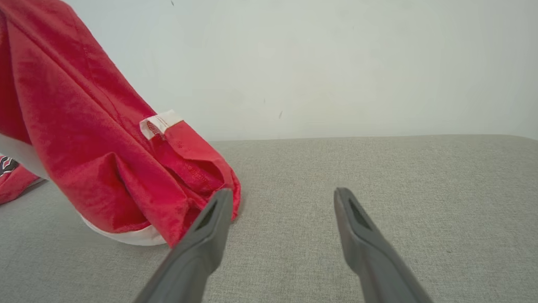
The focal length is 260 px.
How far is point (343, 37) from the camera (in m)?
0.48
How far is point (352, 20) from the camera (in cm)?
46.6
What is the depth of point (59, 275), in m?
0.25
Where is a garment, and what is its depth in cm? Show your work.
Position in the image: (88, 138)
Endpoints: (39, 176), (120, 73)
Size in the image = √((120 - 39)² + (176 - 73)²) = 131 px
Real size ≈ 11.5 cm
Distance from the camera = focal length × real size / size in the image = 260 × 11.5 / 131 = 22.8 cm
